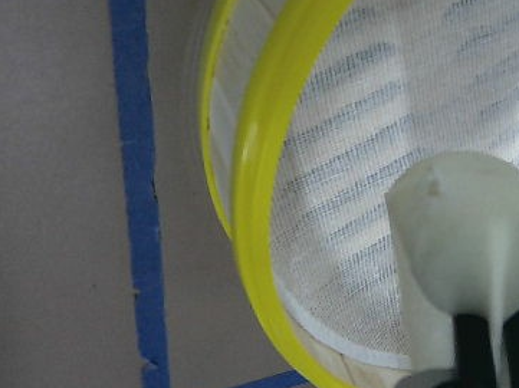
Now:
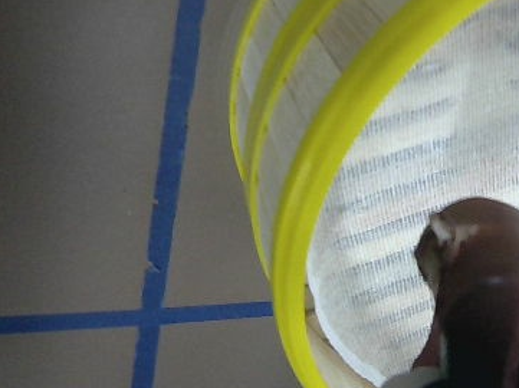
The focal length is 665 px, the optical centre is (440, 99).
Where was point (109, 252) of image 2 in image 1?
[93, 358]
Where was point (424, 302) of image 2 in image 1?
hidden
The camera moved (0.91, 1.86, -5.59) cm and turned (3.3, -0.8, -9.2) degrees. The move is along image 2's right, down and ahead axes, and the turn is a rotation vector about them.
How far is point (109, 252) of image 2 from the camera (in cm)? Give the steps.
In image 1: (93, 358)
Lens distortion: small
Corrected for the turn = (93, 358) rotated by (-3.3, 0.8, 9.2) degrees = (57, 341)
Parallax in y = 341 − 252 = 89 px
Pixels from centre = 341 − 99 = 242 px
Depth = (focal length × move down − pixels from centre × move ahead) / parallax = (665 × 1.86 − 242 × (-5.59)) / 89 = (1236.9 − (-1352.78)) / 89 = 2589.68 / 89 = 29.1 cm
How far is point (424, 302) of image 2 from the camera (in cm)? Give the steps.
In image 1: hidden, so can't triangulate
Depth by eye ≈ 25.0 cm
